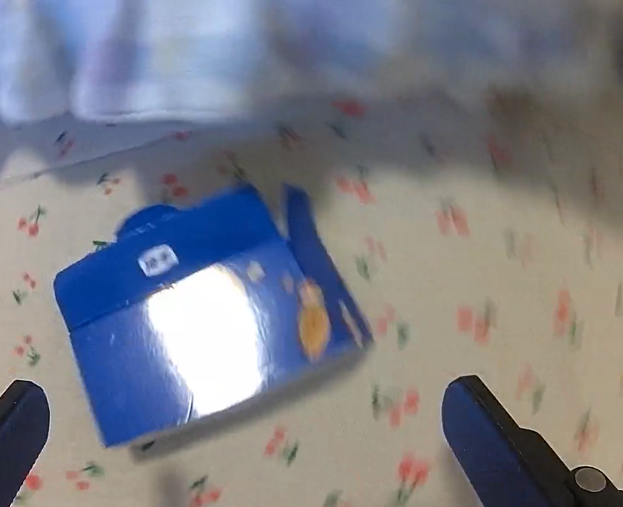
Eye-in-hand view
Q: Range to the checked blanket at (122, 7)? Report lengths in inches. Roughly is fine.
A: 6
Q: Tell me how far it is between the checked blanket at (122, 7) and the blue box at (209, 315). Report lengths in inches. Roughly is fine.
A: 5
Q: Which lies at a shorter distance from the camera: the point at (479, 477) or the blue box at (209, 315)?
A: point at (479, 477)
Q: how far away is the point at (479, 477) from the point at (359, 301)
Report lengths in inches. Roughly is fine.
A: 5
